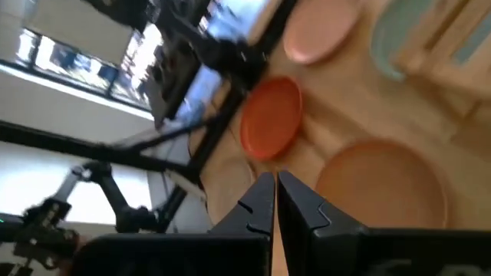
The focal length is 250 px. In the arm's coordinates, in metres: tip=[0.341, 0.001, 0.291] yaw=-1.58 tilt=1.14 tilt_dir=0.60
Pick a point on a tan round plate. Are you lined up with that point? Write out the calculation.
Tan round plate: pixel (379, 182)
Going straight down, the gripper lands at: (471, 233)
Gap right in the image ≈ -0.083 m
Gap up in the image ≈ 0.077 m
Image right, in the arm's axes = (cos(yaw), sin(yaw)) = (cos(-1.58), sin(-1.58)) = (-0.009, -1.000)
Image up, in the arm's axes = (-sin(yaw), cos(yaw)) = (1.000, -0.009)
Move = gap right × image right + gap up × image up = -0.083 × (-0.009, -1.000) + 0.077 × (1.000, -0.009) = (0.078, 0.082) m
Target = tip + move = (0.341, 0.001) + (0.078, 0.082) = (0.419, 0.083) m
Distance to move = √(0.078² + 0.082²) = 0.113 m
Lined up (within 0.02 m)? 0.113 ≥ 0.02, so no
